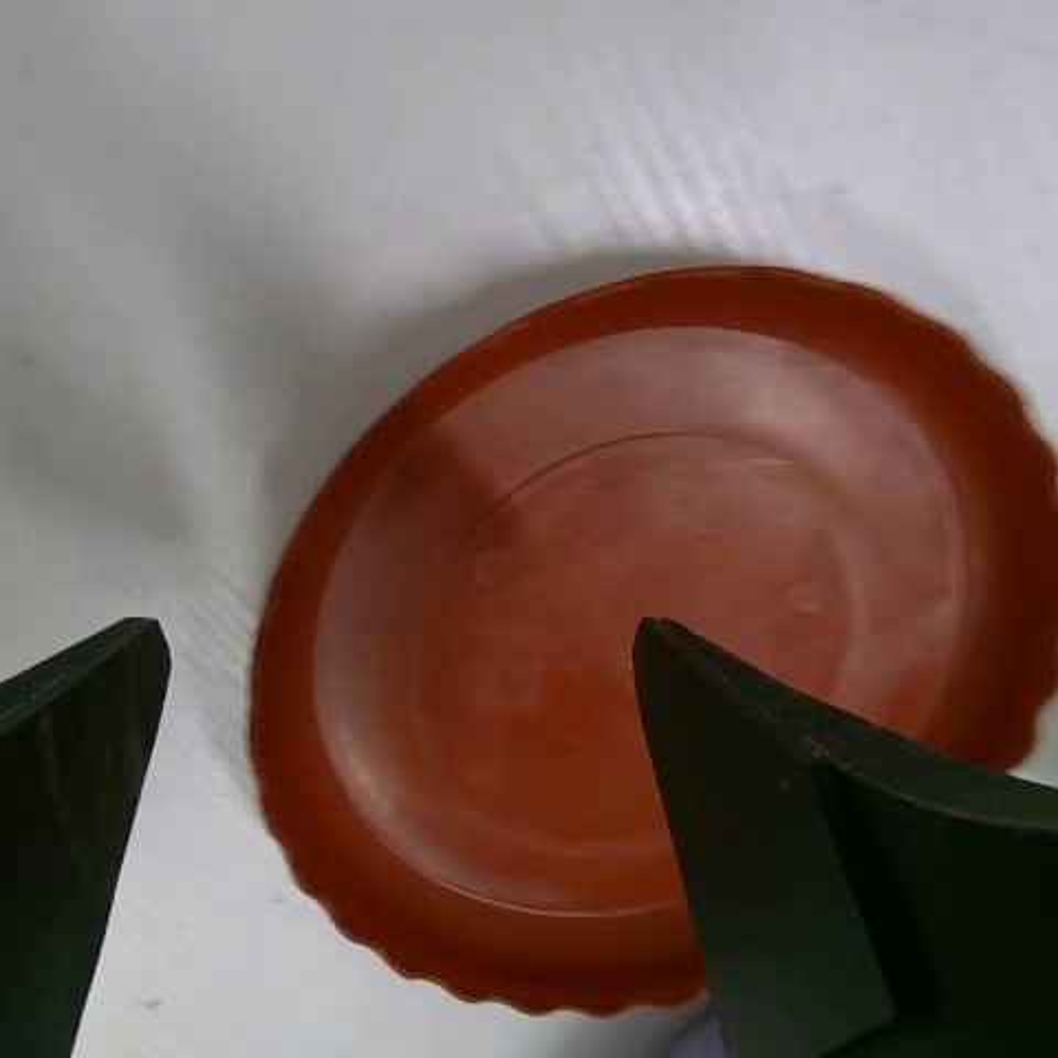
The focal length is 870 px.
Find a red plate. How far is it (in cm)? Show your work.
Location: (763, 457)
Edge pixels: (297, 876), (993, 374)
Size in the image = √((993 − 297)² + (876 − 374)²) = 858 px
True size ≈ 17.6 cm
Depth = focal length × true size ÷ size in the image = 870 × 17.6 ÷ 858 = 17.8 cm
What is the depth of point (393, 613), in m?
0.177
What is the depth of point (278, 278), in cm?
15.0
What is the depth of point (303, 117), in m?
0.141
